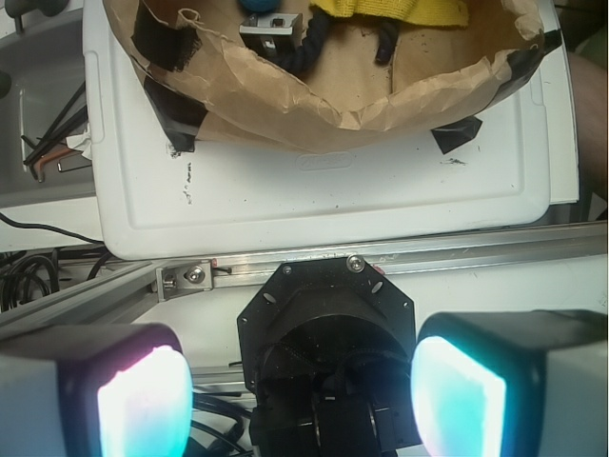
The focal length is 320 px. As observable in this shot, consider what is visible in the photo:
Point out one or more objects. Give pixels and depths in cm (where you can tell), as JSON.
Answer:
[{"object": "metal block", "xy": [273, 28]}, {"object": "white tray", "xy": [324, 200]}, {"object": "aluminium rail", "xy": [382, 256], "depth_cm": 27.9}, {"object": "blue ball", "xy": [256, 5]}]

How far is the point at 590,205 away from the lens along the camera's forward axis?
278mm

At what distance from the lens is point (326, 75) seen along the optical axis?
25.6 centimetres

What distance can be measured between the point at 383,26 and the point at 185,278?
0.27 m

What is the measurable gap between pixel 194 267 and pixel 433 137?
0.791 feet

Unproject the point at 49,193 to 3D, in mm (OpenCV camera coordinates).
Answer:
(-249, -41, 311)

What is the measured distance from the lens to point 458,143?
0.869 feet

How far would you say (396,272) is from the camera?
0.28 meters

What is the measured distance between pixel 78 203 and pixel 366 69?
11.89 inches

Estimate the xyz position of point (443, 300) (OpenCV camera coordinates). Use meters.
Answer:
(0.142, 0.062, 0.284)

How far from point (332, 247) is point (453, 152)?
0.448 feet

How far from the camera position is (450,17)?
0.23 m

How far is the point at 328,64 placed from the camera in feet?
0.84

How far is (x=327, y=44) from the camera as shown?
25.6cm

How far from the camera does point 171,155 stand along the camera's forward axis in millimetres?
280
